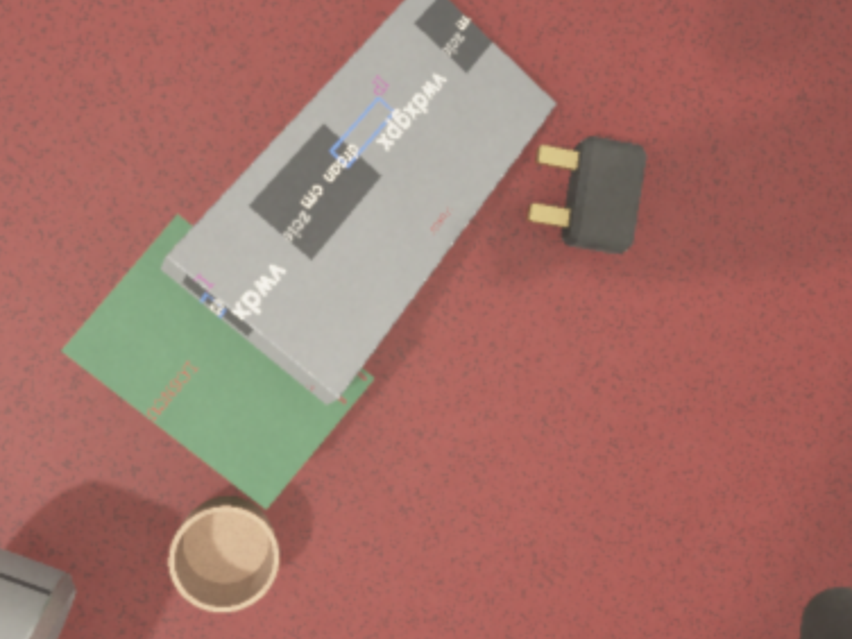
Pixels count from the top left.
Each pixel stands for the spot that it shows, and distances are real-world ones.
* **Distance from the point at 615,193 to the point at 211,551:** 20.4 cm
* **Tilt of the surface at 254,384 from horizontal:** 0 degrees
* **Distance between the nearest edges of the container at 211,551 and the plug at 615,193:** 14.9 cm
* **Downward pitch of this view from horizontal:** 78 degrees
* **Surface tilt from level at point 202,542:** 0 degrees
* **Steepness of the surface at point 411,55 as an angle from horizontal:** 21 degrees
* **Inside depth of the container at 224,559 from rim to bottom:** 2.2 cm
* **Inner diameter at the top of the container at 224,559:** 3.4 cm
